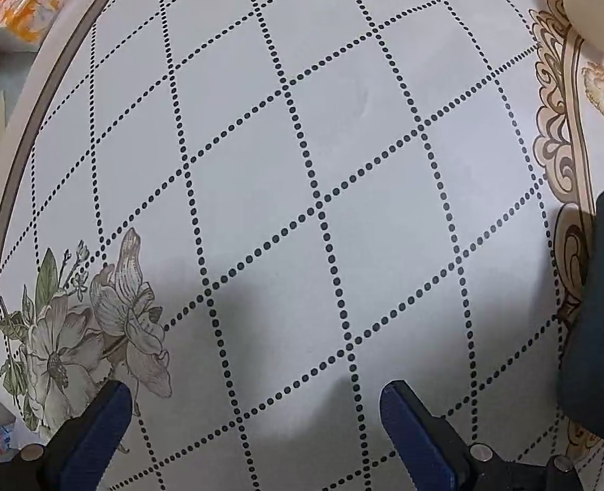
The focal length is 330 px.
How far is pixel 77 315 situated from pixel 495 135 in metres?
0.241

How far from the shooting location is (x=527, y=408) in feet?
0.413

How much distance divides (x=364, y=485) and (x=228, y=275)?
12.3cm

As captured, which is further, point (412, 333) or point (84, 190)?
point (84, 190)

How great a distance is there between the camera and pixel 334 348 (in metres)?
0.138

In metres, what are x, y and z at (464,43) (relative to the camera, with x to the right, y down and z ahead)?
(0.095, -0.115, 0.146)

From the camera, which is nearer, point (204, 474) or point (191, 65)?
point (204, 474)

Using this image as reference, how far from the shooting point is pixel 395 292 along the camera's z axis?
138mm

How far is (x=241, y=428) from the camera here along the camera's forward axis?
0.451 ft

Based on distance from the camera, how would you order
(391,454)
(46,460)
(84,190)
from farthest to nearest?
(84,190)
(391,454)
(46,460)

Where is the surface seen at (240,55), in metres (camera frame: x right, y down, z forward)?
(-0.029, -0.103, 0.155)

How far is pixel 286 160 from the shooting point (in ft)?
0.483

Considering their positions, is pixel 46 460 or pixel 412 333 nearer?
pixel 46 460

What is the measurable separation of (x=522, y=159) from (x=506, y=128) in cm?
1.7

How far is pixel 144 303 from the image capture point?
0.483ft

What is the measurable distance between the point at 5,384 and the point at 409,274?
0.272 meters

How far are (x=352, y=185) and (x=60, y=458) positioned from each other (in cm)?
14.4

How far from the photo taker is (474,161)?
140 millimetres

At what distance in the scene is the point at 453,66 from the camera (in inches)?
5.71

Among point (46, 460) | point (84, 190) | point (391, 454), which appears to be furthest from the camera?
point (84, 190)

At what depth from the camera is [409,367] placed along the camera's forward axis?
0.440 feet

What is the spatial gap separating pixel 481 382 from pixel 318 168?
12.4 cm

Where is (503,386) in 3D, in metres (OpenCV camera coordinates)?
(0.101, 0.063, 0.129)
